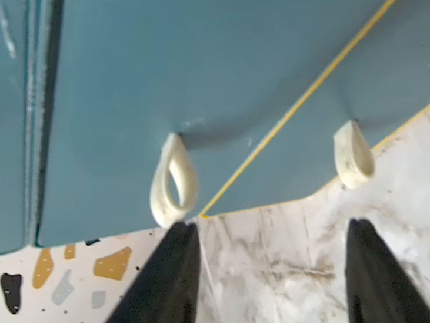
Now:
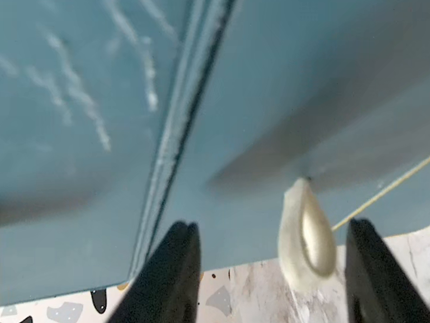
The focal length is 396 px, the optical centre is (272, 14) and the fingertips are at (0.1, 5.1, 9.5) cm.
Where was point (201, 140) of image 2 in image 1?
[67, 92]
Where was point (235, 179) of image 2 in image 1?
[109, 133]
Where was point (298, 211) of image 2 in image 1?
[167, 160]
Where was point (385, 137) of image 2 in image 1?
[236, 95]
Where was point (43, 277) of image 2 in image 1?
out of view
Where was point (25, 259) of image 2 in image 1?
out of view
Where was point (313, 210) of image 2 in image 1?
[180, 158]
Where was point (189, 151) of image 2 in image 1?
[58, 102]
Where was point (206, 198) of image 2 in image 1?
[85, 151]
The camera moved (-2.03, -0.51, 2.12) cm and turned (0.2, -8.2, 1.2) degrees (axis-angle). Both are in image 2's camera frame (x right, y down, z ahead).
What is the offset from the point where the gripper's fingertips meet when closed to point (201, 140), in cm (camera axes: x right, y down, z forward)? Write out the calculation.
Same point in image 1: (67, 92)
Lens distortion: small
Corrected for the turn = (67, 92) rotated by (-0.2, 8.2, -1.2) degrees = (136, 92)
Disparity in x = 136 - 201 = -65 px
Pixels from centre = 136 - 272 = -136 px
Depth = (focal length · move right - pixels from centre · move ahead) / disparity = (396 · (-2.03) - (-136) · 2.12) / (-65) = (-803.88 - (-288.32)) / (-65) = -515.56 / (-65) = 7.9 cm
Right of the camera = (x - centre x) · depth / focal length = (201 - 272) · 7.9 / 396 = -1.4 cm
Down from the camera = (y - centre y) · depth / focal length = (140 - 14) · 7.9 / 396 = 2.5 cm
Offset = (right, down, depth) - fingertips = (-1.4, 2.5, 7.9) - (0.1, 5.1, 9.5) = (-1.5, -2.6, -1.6) cm
Is that point where the fingertips would close? no
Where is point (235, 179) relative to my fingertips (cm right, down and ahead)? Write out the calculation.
Same point in image 1: (109, 133)
Lens distortion: small
Corrected for the turn = (109, 133) rotated by (-0.2, 8.2, -1.2) degrees = (174, 132)
Disparity in x = 174 - 235 = -61 px
Pixels from centre = 174 - 272 = -98 px
Depth = (focal length · move right - pixels from centre · move ahead) / disparity = (396 · (-2.03) - (-98) · 2.12) / (-61) = (-803.88 - (-207.76)) / (-61) = -596.12 / (-61) = 9.8 cm
Right of the camera ≈ -0.9 cm
Down from the camera ≈ 3.8 cm
Offset = (right, down, depth) - fingertips = (-0.9, 3.8, 9.8) - (0.1, 5.1, 9.5) = (-1.0, -1.3, 0.3) cm
Is that point where the fingertips would close? maybe
